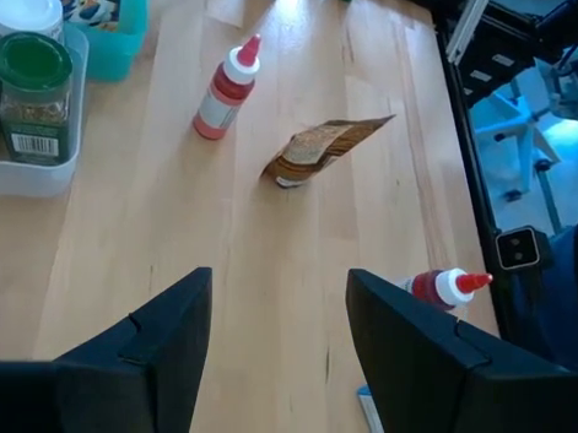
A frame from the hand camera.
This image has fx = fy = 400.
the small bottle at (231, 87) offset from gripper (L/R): 2.0 centimetres to the left
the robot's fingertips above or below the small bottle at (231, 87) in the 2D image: Below
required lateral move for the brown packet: Right
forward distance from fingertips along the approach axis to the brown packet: 24.9 centimetres
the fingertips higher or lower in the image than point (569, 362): Higher
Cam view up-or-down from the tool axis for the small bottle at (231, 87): Up
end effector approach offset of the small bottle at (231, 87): 24.8 centimetres
